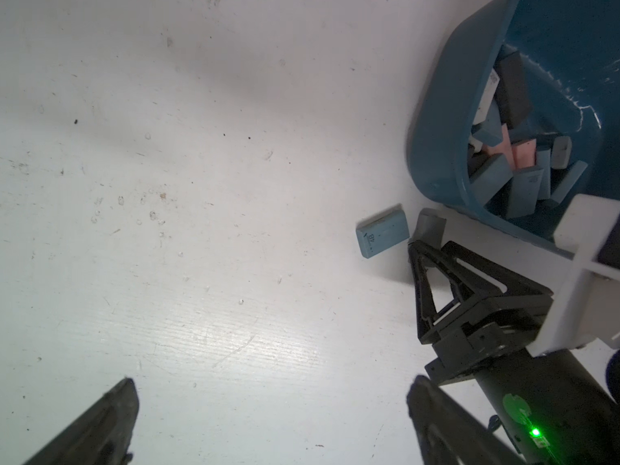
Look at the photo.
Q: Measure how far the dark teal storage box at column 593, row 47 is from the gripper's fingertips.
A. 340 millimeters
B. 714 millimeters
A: A. 340 millimeters
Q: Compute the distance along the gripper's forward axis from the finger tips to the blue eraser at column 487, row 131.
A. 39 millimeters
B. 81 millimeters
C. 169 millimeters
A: C. 169 millimeters
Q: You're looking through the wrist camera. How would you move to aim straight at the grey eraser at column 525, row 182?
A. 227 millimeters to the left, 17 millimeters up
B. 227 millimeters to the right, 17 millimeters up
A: B. 227 millimeters to the right, 17 millimeters up
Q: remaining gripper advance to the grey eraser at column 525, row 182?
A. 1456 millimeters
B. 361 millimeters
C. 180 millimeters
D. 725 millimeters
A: C. 180 millimeters
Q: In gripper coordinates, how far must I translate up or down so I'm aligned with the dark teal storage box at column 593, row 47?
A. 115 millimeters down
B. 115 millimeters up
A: B. 115 millimeters up
